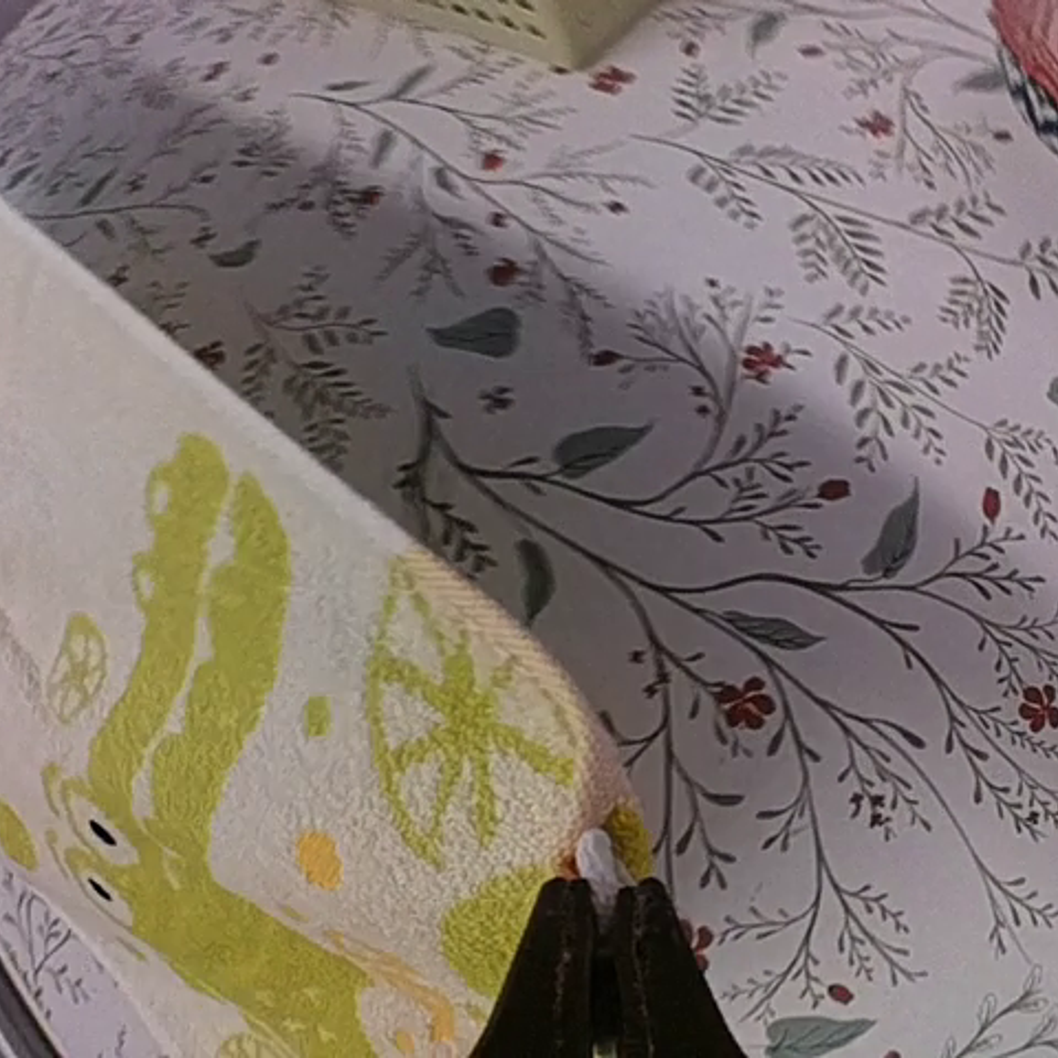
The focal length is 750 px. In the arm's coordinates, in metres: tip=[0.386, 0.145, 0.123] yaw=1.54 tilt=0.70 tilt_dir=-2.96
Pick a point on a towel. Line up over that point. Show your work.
Towel: pixel (289, 770)
Where the gripper would land: (604, 908)
Gap right in the picture: about -0.068 m
Gap up in the picture: about 0.015 m
Picture right, in the arm's axes = (cos(yaw), sin(yaw)) = (cos(1.54), sin(1.54)) = (0.031, 1.000)
Picture up, in the arm's axes = (-sin(yaw), cos(yaw)) = (-1.000, 0.031)
Move = gap right * picture right + gap up * picture up = -0.068 * (0.031, 1.000) + 0.015 * (-1.000, 0.031) = (-0.017, -0.068) m
Target = tip + move = (0.386, 0.145) + (-0.017, -0.068) = (0.369, 0.077) m
Length of the move = sqrt((-0.017)^2 + (-0.068)^2) = 0.070 m
Lined up already (within 0.02 m)? 0.070 >= 0.02, so no
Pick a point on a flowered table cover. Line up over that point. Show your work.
Flowered table cover: pixel (867, 439)
Where the gripper would land: (604, 908)
Gap right in the picture: about 0.065 m
Gap up in the picture: about 0.104 m
Picture right, in the arm's axes = (cos(yaw), sin(yaw)) = (cos(1.54), sin(1.54)) = (0.031, 1.000)
Picture up, in the arm's axes = (-sin(yaw), cos(yaw)) = (-1.000, 0.031)
Move = gap right * picture right + gap up * picture up = 0.065 * (0.031, 1.000) + 0.104 * (-1.000, 0.031) = (-0.102, 0.068) m
Target = tip + move = (0.386, 0.145) + (-0.102, 0.068) = (0.284, 0.213) m
Length of the move = sqrt((-0.102)^2 + 0.068^2) = 0.123 m
Lined up already (within 0.02 m)? 0.123 >= 0.02, so no
